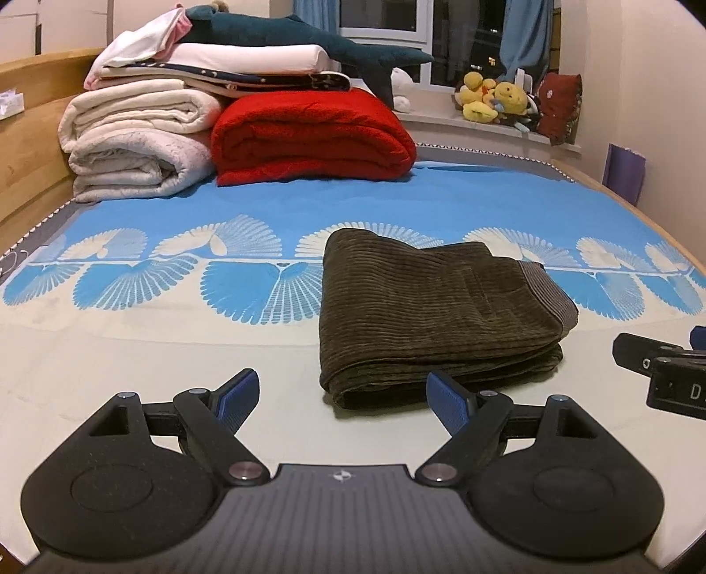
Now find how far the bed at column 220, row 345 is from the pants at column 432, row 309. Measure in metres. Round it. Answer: 0.26 m
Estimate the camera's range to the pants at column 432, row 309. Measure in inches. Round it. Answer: 14 in
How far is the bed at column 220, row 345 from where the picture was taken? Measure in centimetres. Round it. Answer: 38 cm
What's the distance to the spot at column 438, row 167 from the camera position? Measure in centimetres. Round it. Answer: 101 cm
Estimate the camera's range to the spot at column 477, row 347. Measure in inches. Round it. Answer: 12 in
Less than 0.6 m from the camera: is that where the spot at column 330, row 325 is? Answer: Yes
